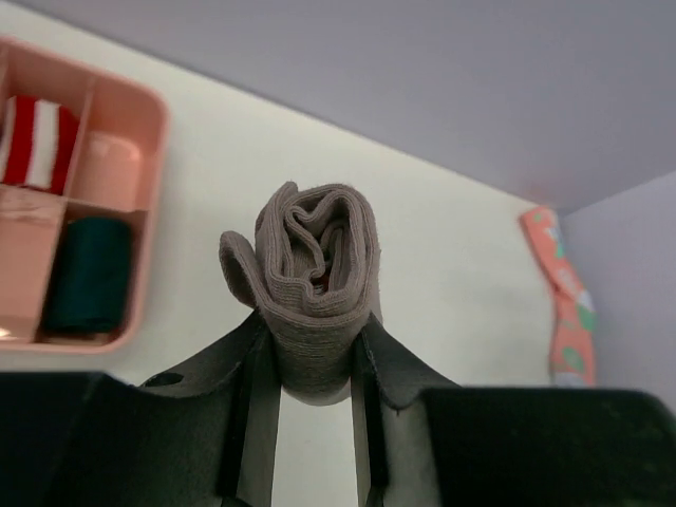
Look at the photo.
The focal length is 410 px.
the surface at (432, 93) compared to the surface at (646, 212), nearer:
surface at (432, 93)
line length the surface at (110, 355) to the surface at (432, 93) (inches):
18.5
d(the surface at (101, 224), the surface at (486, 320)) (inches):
21.4
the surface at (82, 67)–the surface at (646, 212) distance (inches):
35.4
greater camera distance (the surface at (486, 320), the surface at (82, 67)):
surface at (486, 320)
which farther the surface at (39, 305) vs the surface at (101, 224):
surface at (101, 224)
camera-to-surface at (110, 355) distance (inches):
14.2
